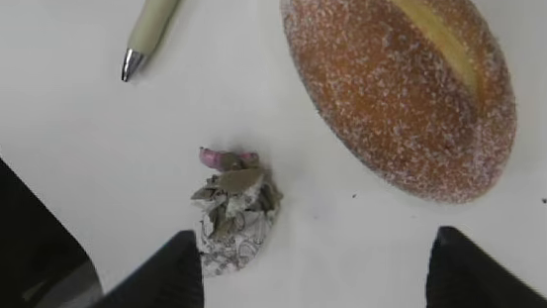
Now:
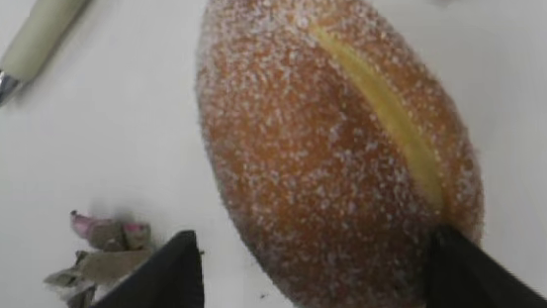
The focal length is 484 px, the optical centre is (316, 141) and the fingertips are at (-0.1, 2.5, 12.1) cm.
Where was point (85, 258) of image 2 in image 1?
[218, 178]
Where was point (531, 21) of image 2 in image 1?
out of view
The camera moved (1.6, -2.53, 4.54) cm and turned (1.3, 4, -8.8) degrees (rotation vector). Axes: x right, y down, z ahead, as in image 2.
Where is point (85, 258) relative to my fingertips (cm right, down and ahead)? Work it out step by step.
Same point in image 1: (218, 178)
Lens distortion: small
Without the rotation = (218, 178) rotated by (-1.3, -4, 8.8) degrees = (177, 171)
Disparity in x = 177 - 85 = 92 px
Pixels from centre = 177 - 316 = -139 px
Depth = (focal length * move right - pixels from centre * move ahead) / disparity = (484 * 1.6 - (-139) * 4.54) / 92 = (774.4 - (-631.06)) / 92 = 1405.46 / 92 = 15.3 cm
Right of the camera = (x - centre x) * depth / focal length = (85 - 316) * 15.3 / 484 = -7.3 cm
Down from the camera = (y - centre y) * depth / focal length = (258 - 141) * 15.3 / 484 = 3.7 cm
From the fingertips = (right, down, depth) - fingertips = (-7.3, 3.7, 15.3) - (-0.1, 2.5, 12.1) = (-7.2, 1.2, 3.2) cm
Between the fingers? no
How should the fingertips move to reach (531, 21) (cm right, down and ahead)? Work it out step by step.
Same point in image 1: out of view, so can't triangulate
Depth by eye ≈ 15.1 cm
Right of the camera = (x - centre x) * depth / focal length = (531 - 316) * 15.1 / 484 = 6.7 cm
Down from the camera = (y - centre y) * depth / focal length = (21 - 141) * 15.1 / 484 = -3.7 cm
From the fingertips = (right, down, depth) - fingertips = (6.7, -3.7, 15.1) - (-0.1, 2.5, 12.1) = (6.8, -6.2, 3.0) cm
Between the fingers? no
